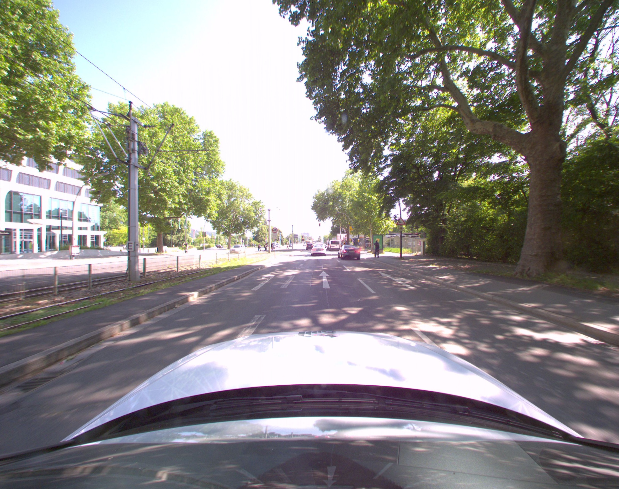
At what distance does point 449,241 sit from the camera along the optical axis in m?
20.1

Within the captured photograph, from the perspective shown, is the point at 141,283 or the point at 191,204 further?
the point at 191,204

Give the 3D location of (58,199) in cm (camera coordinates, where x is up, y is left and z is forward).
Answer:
(893, 5247, 4768)

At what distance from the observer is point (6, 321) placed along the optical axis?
4974 mm

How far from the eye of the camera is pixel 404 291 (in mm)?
7318

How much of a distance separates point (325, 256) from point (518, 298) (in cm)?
2165

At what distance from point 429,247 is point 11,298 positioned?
2534 cm

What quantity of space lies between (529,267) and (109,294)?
1389 cm

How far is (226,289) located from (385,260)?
527 inches

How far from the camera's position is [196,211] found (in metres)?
32.4

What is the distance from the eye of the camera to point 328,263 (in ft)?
56.9

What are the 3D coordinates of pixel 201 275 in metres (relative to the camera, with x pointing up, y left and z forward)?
(-1.63, 5.81, 11.94)

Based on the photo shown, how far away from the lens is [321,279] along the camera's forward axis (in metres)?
9.85

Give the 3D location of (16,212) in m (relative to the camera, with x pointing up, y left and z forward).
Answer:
(5.41, 52.70, 41.03)

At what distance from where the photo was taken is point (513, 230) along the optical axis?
12.6 meters

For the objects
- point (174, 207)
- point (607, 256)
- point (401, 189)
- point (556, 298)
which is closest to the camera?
point (556, 298)

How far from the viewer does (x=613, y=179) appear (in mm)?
9420

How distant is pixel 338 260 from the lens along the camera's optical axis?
20689mm

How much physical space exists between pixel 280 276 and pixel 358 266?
6347mm

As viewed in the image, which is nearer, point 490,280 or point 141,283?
point 490,280

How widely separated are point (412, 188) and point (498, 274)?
48.3ft

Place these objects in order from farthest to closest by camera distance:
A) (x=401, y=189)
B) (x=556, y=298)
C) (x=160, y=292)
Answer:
1. (x=401, y=189)
2. (x=160, y=292)
3. (x=556, y=298)

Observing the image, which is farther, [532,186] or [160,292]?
[532,186]
